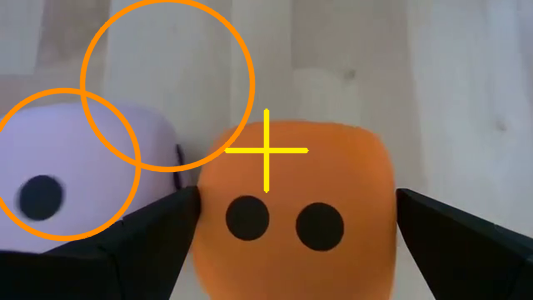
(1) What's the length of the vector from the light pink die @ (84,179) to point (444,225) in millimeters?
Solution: 123 millimeters
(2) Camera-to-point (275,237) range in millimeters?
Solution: 112 millimeters
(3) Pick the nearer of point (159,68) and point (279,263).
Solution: point (279,263)
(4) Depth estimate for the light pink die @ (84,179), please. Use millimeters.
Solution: 99 millimeters
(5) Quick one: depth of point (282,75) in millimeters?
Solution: 191 millimeters
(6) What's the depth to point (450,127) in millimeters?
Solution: 193 millimeters
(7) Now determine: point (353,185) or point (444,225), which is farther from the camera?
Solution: point (353,185)
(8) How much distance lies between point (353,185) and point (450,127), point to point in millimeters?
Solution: 131 millimeters
